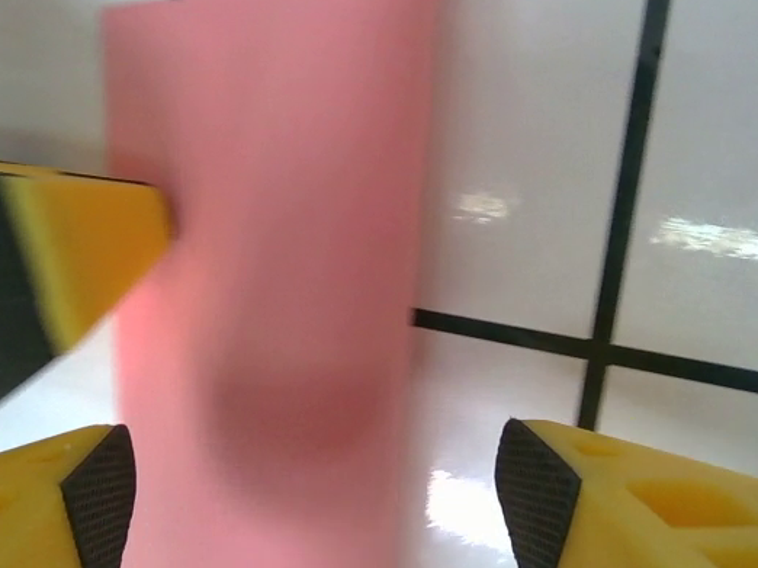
Query: I need to line up with the pink sheet at (x=270, y=99). How far sideways?
Result: 9 mm left.
Query: Tool tip moves 40 mm along its heading. Still short of the pink sheet at (x=270, y=99) afterwards?
Result: Yes.
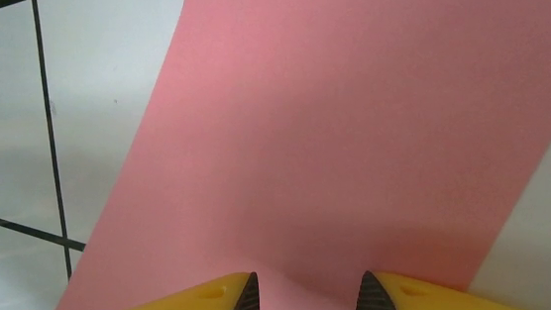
Query: I need to line up with the partly pink sheet at (x=360, y=103). How far sideways?
Result: 10 mm right.
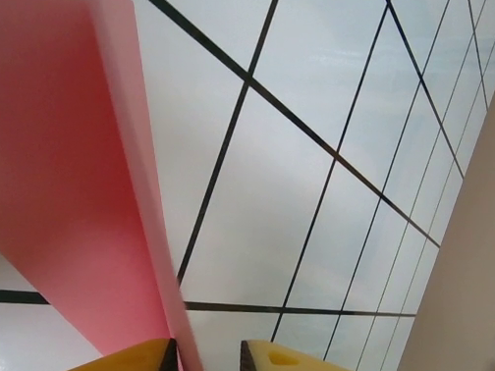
Query: I need to line up with the partly pink sheet at (x=3, y=107). How far sideways?
Result: 52 mm left.
